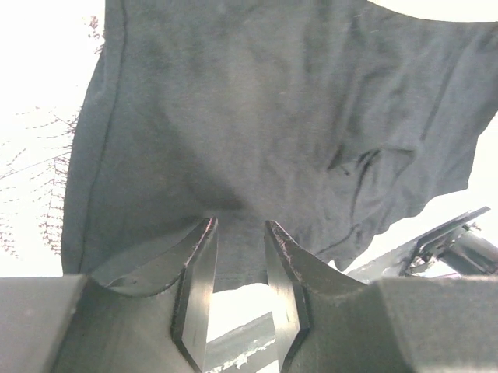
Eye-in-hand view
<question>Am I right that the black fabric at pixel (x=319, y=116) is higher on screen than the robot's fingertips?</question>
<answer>Yes.</answer>
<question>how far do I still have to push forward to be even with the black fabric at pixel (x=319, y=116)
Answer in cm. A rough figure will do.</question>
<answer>Approx. 5 cm.</answer>
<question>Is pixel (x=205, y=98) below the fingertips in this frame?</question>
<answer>No.</answer>
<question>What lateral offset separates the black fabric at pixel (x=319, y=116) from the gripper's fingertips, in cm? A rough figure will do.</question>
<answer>4 cm right.</answer>
